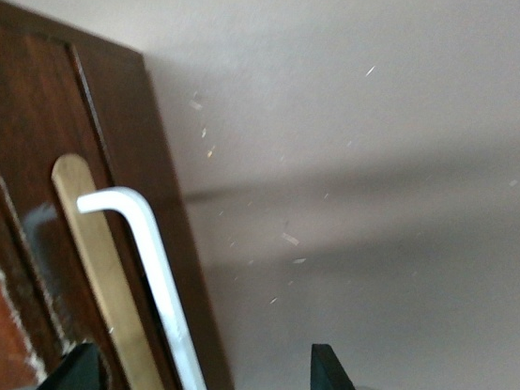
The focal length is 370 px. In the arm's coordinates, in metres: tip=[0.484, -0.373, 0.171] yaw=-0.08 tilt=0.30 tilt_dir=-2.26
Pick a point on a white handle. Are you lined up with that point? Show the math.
White handle: at (160, 284)
Spot straight below the gripper: (248, 226)
Offset right in the image ≈ -0.027 m
Offset up in the image ≈ 0.024 m (measured parallel to the ground, though from here the point appears below the landing spot)
Image right, in the arm's axes = (cos(yaw), sin(yaw)) = (cos(-0.08), sin(-0.08)) = (0.997, -0.080)
Image up, in the arm's axes = (-sin(yaw), cos(yaw)) = (0.080, 0.997)
Move = offset right × image right + offset up × image up = -0.027 × (0.997, -0.080) + 0.024 × (0.080, 0.997) = (-0.025, 0.026) m
Goal = tip + move = (0.484, -0.373) + (-0.025, 0.026) = (0.459, -0.347) m
Length of the move = √((-0.025)² + 0.026²) = 0.036 m
Lined up (within 0.02 m)? 0.036 ≥ 0.02, so no
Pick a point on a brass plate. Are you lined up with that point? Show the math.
Brass plate: at (102, 274)
Spot straight below the gripper: (248, 226)
Offset right in the image ≈ -0.055 m
Offset up in the image ≈ 0.029 m (measured parallel to the ground, though from here the point appears below the landing spot)
Image right, in the arm's axes = (cos(yaw), sin(yaw)) = (cos(-0.08), sin(-0.08)) = (0.997, -0.080)
Image up, in the arm's axes = (-sin(yaw), cos(yaw)) = (0.080, 0.997)
Move = offset right × image right + offset up × image up = -0.055 × (0.997, -0.080) + 0.029 × (0.080, 0.997) = (-0.053, 0.033) m
Goal = tip + move = (0.484, -0.373) + (-0.053, 0.033) = (0.431, -0.340) m
Length of the move = √((-0.053)² + 0.033²) = 0.062 m
Lined up (within 0.02 m)? 0.062 ≥ 0.02, so no
